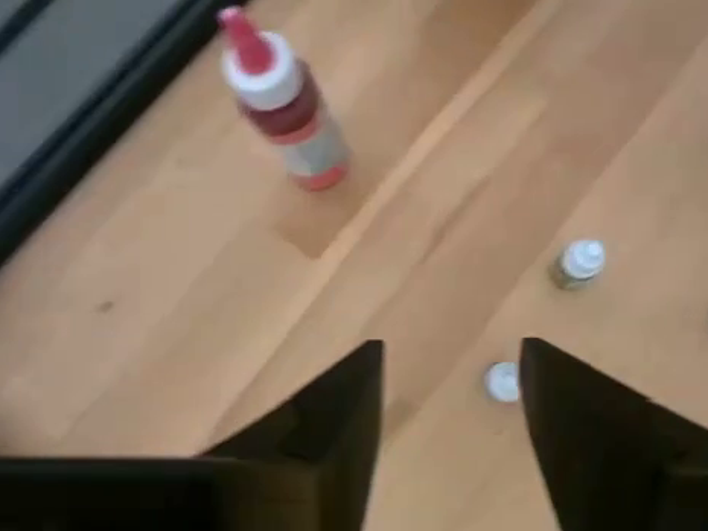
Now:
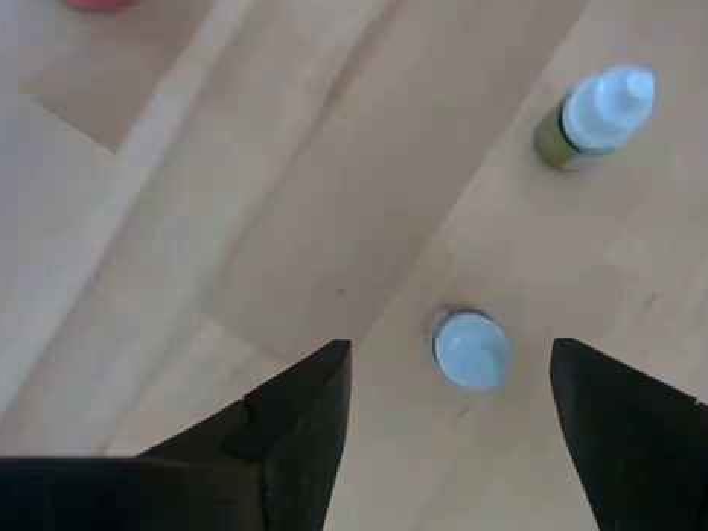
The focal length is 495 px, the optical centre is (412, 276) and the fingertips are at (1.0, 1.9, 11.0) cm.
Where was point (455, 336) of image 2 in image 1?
[497, 375]
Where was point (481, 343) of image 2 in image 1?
[512, 378]
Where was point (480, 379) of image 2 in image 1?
[510, 395]
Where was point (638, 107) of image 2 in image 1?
[596, 259]
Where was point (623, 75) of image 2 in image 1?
[586, 244]
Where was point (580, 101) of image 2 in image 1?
[568, 254]
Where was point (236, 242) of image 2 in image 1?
[374, 317]
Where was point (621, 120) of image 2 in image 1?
[589, 265]
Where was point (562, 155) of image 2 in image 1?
[563, 281]
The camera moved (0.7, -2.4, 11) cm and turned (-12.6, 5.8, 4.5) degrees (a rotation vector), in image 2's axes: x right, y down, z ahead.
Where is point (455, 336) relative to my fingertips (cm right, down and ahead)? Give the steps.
Match in image 1: (497, 375)
Lens distortion: small
Corrected for the turn = (497, 375) rotated by (12.6, -5.8, -4.5) degrees = (448, 260)
Shift in y = 260 - 336 = -76 px
Pixels from centre = 260 - 276 = -16 px
Depth = (focal length * move down - pixels from centre * move ahead) / shift = (495 * (-2.4) - (-16) * 11) / (-76) = (-1188 - (-176)) / (-76) = -1012 / (-76) = 13.3 cm
Right of the camera = (x - centre x) * depth / focal length = (455 - 412) * 13.3 / 495 = 1.2 cm
Down from the camera = (y - centre y) * depth / focal length = (336 - 276) * 13.3 / 495 = 1.6 cm
Offset = (right, down, depth) - fingertips = (1.2, 1.6, 13.3) - (1.0, 1.9, 11.0) = (0.2, -0.3, 2.3) cm
Between the fingers? no
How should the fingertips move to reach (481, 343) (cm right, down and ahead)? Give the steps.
Match in image 1: (512, 378)
Lens distortion: small
Corrected for the turn = (512, 378) rotated by (12.6, -5.8, -4.5) degrees = (462, 261)
Shift in y = 261 - 343 = -82 px
Pixels from centre = 261 - 276 = -15 px
Depth = (focal length * move down - pixels from centre * move ahead) / shift = (495 * (-2.4) - (-15) * 11) / (-82) = (-1188 - (-165)) / (-82) = -1023 / (-82) = 12.5 cm
Right of the camera = (x - centre x) * depth / focal length = (481 - 412) * 12.5 / 495 = 1.7 cm
Down from the camera = (y - centre y) * depth / focal length = (343 - 276) * 12.5 / 495 = 1.7 cm
Offset = (right, down, depth) - fingertips = (1.7, 1.7, 12.5) - (1.0, 1.9, 11.0) = (0.7, -0.2, 1.5) cm
Between the fingers? maybe
